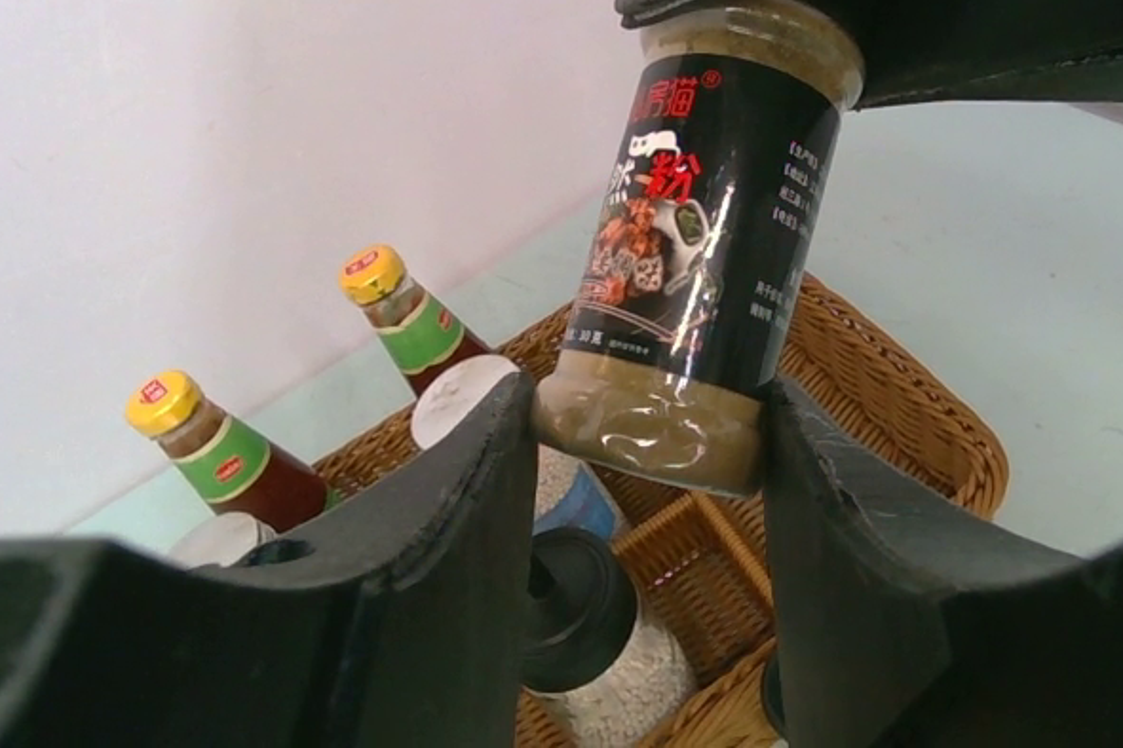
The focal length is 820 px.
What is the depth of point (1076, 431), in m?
0.429
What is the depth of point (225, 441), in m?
0.411
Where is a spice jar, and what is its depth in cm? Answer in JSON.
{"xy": [251, 481], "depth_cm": 42.1}
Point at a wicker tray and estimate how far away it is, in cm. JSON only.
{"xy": [688, 549], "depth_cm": 43.2}
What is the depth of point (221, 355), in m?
0.673
